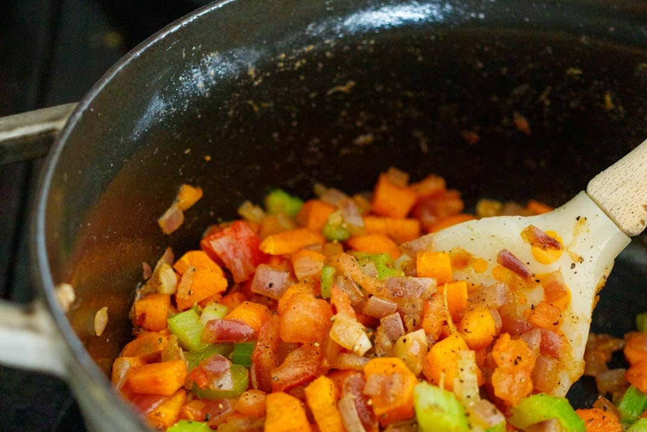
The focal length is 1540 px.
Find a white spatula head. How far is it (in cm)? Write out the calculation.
Pixel: (573, 264)
Opposite edges: (431, 234), (598, 289)
Span in the image = sqrt((598 - 431)^2 + (289 - 234)^2) = 176 px
Physical span: about 5.8 cm
Distance from the camera = focal length * physical span / span in the image = 1540 * 5.8 / 176 = 50.8 cm
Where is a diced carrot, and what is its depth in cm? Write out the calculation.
Pixel: (512, 369)
Opposite edges: (506, 331), (513, 405)
Span in the image = sqrt((513 - 506)^2 + (405 - 331)^2) = 74 px
Physical span: about 2.3 cm
Distance from the camera = focal length * physical span / span in the image = 1540 * 2.3 / 74 = 47.9 cm
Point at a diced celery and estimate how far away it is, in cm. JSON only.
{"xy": [551, 411], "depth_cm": 46.9}
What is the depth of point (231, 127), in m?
0.521
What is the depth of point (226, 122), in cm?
51.7
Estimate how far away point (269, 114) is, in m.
0.527
